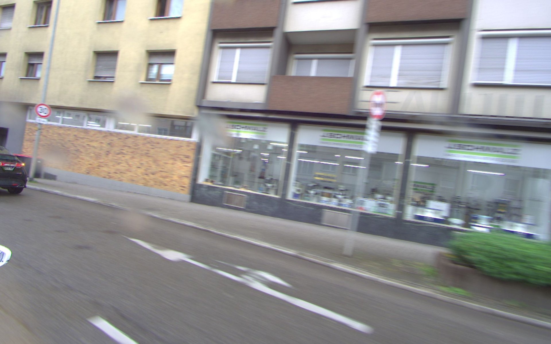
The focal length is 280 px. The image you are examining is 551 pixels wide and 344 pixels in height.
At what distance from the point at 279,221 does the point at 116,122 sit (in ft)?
31.0

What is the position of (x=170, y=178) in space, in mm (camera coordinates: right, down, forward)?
(-4544, -38, 12068)

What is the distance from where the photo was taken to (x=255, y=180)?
15.2 m

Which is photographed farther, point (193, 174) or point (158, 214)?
point (193, 174)

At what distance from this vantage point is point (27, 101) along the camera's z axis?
49.0ft

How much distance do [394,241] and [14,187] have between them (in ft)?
37.2

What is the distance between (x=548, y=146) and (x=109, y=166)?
16359 millimetres

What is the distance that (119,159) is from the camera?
1314 cm

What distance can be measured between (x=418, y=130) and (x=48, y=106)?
56.2 feet

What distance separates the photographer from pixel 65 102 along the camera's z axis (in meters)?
13.9

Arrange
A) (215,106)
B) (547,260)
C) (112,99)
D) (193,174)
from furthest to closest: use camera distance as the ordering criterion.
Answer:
(112,99) → (193,174) → (215,106) → (547,260)

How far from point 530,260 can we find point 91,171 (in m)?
16.0

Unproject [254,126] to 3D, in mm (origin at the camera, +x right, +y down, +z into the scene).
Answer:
(-874, -1966, 10895)

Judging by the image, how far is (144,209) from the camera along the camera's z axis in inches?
352

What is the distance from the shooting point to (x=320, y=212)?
9760 mm

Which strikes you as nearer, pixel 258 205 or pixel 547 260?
pixel 547 260

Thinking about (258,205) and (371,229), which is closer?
(371,229)

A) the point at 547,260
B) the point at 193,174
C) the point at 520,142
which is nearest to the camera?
the point at 547,260

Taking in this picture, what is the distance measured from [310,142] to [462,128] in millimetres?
4606

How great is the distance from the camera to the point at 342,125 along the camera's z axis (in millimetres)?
9682

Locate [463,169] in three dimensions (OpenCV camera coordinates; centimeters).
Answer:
(809, -42, 1227)

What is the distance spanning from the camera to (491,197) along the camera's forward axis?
1377 cm

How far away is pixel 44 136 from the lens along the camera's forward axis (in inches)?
592
